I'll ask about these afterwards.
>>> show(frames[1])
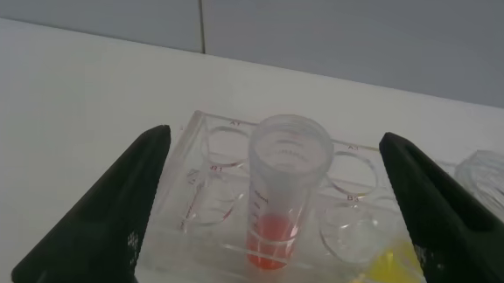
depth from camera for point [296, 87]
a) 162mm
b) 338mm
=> b
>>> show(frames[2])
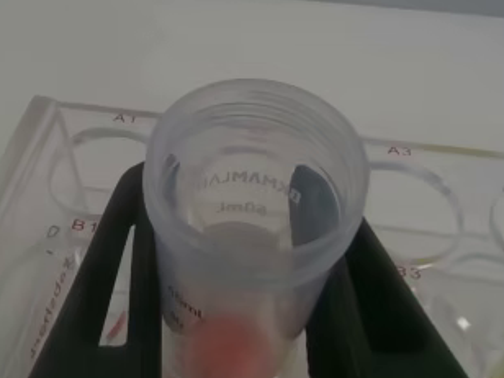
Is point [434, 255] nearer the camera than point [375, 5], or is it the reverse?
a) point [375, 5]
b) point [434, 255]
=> b
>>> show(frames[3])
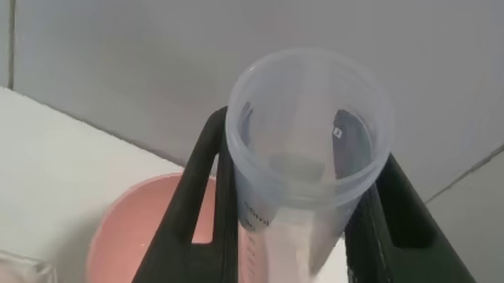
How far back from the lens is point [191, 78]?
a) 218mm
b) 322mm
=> b
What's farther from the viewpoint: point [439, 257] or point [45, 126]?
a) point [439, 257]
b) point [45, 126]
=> b
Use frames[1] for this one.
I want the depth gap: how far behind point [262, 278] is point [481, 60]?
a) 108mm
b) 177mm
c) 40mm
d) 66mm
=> a
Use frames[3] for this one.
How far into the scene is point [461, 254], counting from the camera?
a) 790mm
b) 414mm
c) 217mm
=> b
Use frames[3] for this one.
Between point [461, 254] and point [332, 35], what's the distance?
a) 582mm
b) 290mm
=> b
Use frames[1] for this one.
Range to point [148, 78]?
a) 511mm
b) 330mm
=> b
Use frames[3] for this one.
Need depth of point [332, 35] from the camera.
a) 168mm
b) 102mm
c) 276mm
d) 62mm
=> c
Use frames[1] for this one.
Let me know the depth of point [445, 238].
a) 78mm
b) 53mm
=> a
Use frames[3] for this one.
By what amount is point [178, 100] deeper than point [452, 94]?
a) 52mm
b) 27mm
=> a
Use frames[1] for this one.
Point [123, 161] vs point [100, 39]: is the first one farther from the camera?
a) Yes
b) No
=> b
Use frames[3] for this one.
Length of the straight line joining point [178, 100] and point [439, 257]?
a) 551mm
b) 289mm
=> b
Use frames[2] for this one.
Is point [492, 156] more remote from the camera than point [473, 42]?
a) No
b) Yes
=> a
